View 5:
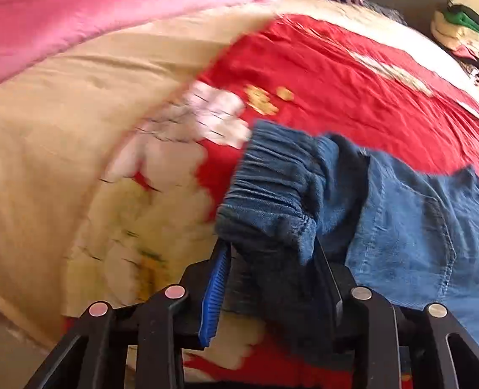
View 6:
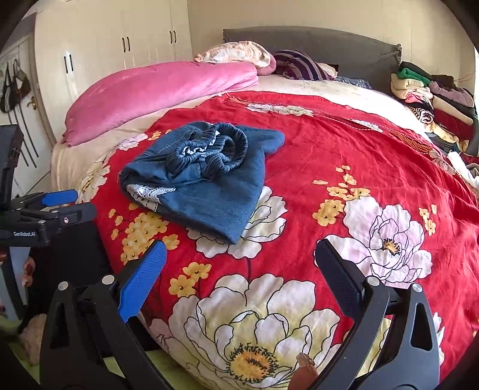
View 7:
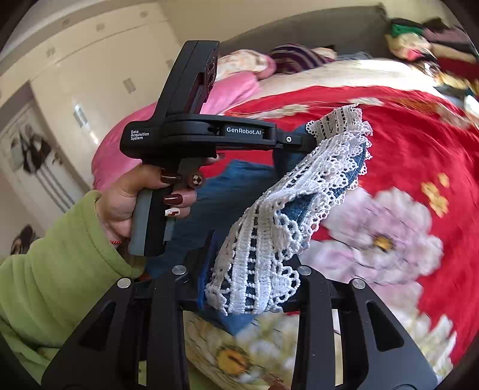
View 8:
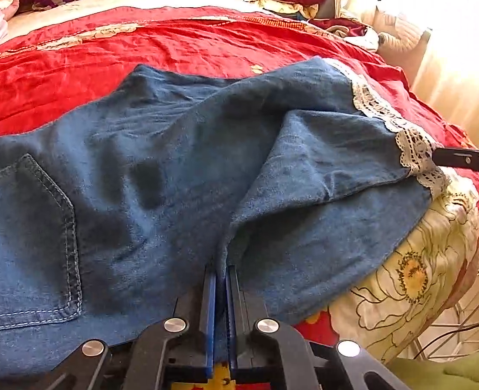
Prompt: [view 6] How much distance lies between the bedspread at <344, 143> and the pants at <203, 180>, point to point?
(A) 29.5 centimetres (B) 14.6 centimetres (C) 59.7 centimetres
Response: (A)

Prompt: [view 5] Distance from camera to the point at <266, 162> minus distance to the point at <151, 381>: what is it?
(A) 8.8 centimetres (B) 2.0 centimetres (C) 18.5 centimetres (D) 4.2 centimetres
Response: (A)

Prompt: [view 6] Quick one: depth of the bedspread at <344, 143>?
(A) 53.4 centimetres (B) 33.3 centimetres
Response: (B)

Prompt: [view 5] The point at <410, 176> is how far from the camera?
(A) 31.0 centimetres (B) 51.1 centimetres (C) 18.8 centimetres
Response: (C)

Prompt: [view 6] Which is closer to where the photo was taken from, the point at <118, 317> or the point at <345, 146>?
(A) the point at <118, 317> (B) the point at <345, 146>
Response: (A)

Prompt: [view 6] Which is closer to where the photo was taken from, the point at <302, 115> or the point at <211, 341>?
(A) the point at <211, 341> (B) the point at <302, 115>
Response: (A)

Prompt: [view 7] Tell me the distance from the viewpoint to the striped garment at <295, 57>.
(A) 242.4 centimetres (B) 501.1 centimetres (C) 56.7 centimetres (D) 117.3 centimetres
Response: (D)

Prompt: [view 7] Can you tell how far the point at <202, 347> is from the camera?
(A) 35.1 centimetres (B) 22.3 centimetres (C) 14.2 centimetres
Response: (C)

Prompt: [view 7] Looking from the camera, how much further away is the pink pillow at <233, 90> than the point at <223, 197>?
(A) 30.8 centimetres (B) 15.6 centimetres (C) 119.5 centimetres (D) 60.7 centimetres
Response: (D)

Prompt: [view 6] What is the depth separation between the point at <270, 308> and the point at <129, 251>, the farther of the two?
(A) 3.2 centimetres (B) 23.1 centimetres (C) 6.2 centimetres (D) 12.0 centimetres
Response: (C)

